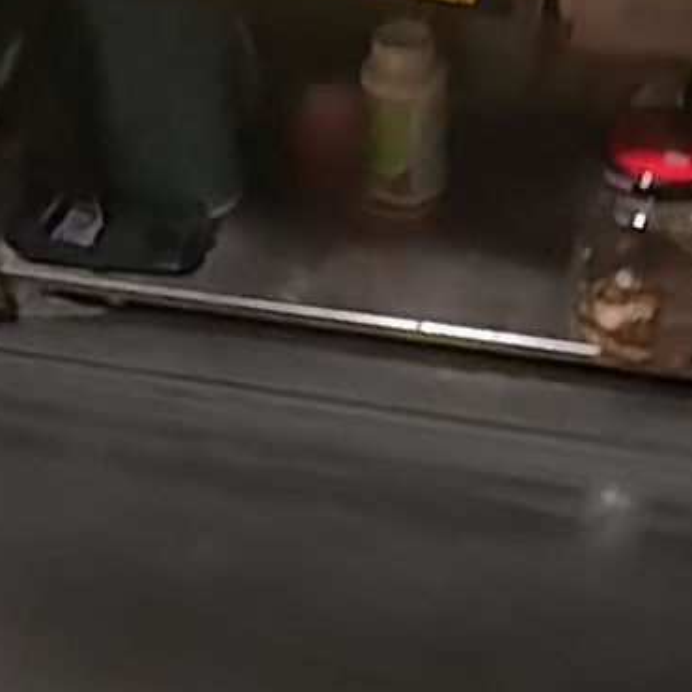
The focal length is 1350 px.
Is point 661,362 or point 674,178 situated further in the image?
point 661,362

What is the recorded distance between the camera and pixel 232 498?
0.706 meters

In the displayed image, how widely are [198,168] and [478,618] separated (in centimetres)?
32.0

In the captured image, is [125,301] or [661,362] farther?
[125,301]

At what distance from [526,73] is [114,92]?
0.264 metres

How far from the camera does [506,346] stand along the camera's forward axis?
0.732 m

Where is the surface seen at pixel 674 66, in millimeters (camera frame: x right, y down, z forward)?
(202, -172, 813)

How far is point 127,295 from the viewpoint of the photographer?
774 mm

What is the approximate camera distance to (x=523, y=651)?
0.653m

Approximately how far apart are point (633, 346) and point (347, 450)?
0.159 metres

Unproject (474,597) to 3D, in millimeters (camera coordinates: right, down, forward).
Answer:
(63, 123, 672)

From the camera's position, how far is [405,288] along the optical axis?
0.767 meters

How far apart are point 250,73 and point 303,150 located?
0.062m

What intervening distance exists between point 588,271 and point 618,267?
16mm

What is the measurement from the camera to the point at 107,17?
73.6 centimetres

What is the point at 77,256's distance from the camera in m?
0.794

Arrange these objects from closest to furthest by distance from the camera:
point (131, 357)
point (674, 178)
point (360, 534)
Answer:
point (674, 178), point (360, 534), point (131, 357)

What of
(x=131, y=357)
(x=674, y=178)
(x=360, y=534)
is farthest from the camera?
(x=131, y=357)

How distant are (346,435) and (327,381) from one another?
3.4 centimetres

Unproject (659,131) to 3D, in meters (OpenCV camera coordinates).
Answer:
(0.151, -0.103, 0.641)

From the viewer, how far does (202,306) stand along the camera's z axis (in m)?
0.764

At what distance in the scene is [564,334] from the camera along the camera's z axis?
28.56 inches
